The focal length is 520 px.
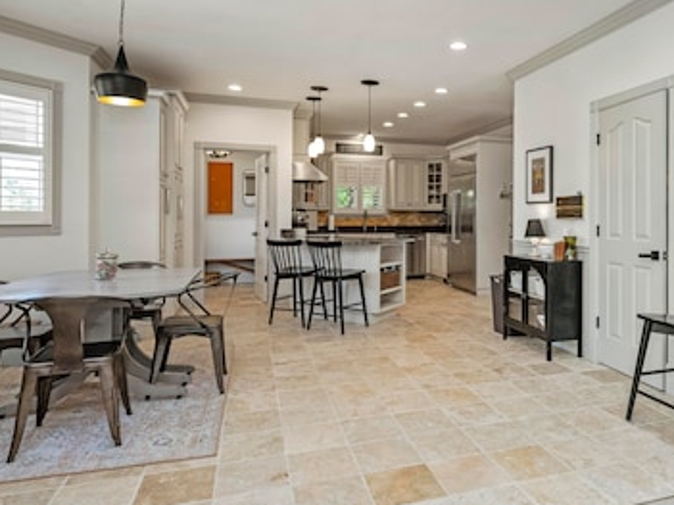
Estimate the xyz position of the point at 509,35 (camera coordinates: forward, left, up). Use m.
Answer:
(4.13, -1.46, 1.83)

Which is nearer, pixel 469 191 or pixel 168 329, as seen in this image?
pixel 168 329

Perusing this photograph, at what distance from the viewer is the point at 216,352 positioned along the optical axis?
3.64 meters

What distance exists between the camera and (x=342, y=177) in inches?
363

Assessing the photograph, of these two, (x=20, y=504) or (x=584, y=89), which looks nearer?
(x=20, y=504)

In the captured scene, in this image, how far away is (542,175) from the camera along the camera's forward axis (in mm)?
4579

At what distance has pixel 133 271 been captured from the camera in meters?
4.20

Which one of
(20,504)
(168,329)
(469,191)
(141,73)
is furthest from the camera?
(469,191)

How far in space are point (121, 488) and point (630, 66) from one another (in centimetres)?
393

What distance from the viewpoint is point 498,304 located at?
16.3 ft

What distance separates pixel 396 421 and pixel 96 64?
14.1 ft

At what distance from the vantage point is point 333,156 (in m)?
9.17

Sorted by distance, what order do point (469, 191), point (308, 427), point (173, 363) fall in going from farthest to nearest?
point (469, 191)
point (173, 363)
point (308, 427)

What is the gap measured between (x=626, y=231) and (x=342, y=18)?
2699 millimetres

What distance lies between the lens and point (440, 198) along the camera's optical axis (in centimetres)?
984

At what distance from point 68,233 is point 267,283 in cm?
261

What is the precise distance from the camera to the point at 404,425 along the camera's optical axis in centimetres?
294

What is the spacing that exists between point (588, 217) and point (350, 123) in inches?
212

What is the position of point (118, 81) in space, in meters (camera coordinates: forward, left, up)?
(3.90, 1.45, 1.18)

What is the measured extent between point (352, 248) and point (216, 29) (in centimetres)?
255

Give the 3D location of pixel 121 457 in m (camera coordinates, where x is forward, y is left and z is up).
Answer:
(2.79, 0.99, -0.99)

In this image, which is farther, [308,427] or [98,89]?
[98,89]

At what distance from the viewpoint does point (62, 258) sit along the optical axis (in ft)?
16.3
